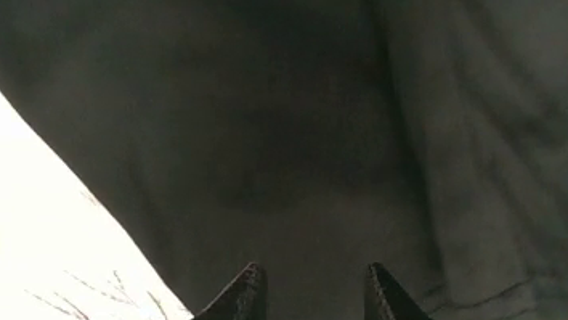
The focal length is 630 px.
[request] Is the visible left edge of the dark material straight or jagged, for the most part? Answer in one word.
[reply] Straight
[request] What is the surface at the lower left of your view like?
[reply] It is a bright white surface with thin, branch-like brown markings.
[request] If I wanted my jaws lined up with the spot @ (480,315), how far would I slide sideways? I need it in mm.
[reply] 49 mm to the right.
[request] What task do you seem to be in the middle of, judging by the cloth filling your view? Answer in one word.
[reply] Folding
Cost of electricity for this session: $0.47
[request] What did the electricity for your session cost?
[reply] It cost $0.47.
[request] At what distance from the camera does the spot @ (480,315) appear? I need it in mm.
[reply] About 189 mm.
